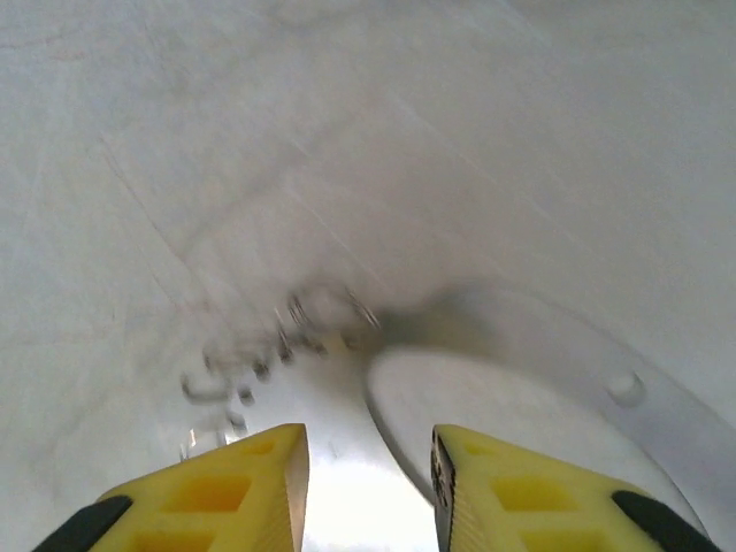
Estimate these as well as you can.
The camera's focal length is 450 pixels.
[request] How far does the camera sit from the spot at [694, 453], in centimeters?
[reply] about 12 centimeters
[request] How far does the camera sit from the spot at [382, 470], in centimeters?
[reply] about 14 centimeters
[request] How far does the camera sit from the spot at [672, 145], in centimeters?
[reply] about 11 centimeters
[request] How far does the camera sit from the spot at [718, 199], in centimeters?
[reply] about 11 centimeters
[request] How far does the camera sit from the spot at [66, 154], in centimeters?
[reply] about 13 centimeters
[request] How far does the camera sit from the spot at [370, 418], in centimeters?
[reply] about 13 centimeters
